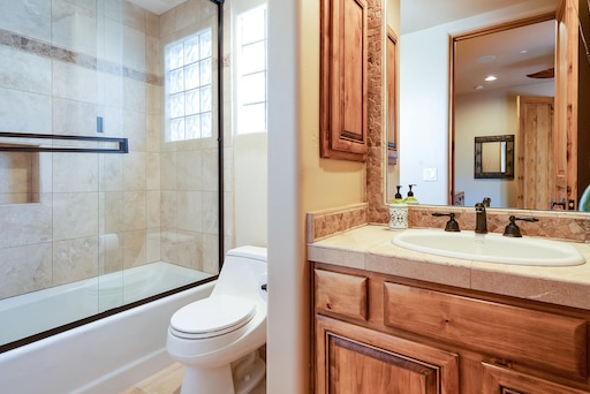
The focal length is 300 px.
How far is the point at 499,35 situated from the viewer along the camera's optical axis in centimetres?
125

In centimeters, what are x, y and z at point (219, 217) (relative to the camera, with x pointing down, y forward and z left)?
(15, 233, 58)

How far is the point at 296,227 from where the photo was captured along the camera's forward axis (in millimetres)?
1052

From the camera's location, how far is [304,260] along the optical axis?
109 cm

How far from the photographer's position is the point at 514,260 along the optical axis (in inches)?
31.9

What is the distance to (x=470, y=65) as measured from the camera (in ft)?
4.34

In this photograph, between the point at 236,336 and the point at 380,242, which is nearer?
the point at 380,242

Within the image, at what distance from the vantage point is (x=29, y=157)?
2.05 metres

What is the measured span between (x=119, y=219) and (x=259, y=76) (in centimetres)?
159

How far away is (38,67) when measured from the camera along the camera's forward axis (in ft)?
6.65

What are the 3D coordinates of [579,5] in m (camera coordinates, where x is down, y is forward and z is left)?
(-0.72, 1.07, -1.06)

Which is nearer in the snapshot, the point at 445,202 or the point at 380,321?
the point at 380,321

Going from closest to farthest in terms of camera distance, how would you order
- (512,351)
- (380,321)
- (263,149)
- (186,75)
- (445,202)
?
(512,351) → (380,321) → (445,202) → (263,149) → (186,75)

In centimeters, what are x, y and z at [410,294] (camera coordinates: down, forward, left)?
(28, 90, -34)

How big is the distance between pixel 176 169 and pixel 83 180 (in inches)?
26.0

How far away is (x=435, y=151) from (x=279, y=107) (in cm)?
83

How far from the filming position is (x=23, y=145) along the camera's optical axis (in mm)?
1985

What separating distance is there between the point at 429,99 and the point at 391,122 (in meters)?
0.21

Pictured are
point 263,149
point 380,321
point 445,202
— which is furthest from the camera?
point 263,149

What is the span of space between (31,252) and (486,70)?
285 centimetres

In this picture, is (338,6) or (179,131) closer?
(338,6)

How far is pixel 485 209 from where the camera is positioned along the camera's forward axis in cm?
124

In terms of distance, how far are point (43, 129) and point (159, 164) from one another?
82 centimetres
